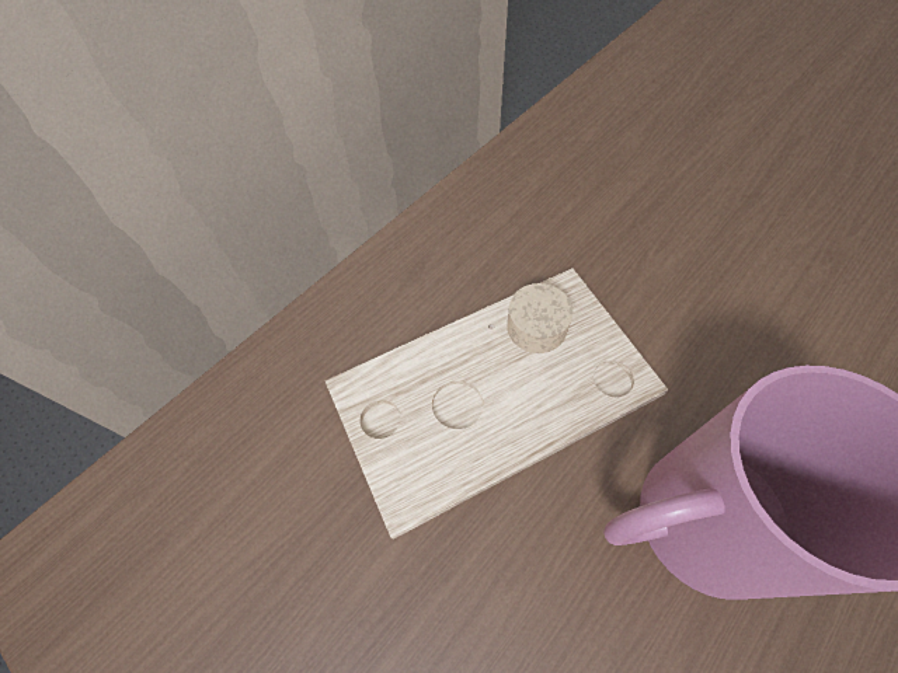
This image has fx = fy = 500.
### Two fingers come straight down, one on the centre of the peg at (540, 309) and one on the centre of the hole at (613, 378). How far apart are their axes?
0.059 m

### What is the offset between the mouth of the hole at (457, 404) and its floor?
0.005 m

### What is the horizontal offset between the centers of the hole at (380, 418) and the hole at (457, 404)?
0.048 m

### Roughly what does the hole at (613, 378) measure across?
0.025 m

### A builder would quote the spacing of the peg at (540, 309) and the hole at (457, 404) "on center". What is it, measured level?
0.076 m

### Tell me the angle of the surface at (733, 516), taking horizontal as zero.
90°

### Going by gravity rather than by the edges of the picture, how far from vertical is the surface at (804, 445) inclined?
0°

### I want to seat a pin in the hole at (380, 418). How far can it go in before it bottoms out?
0.008 m

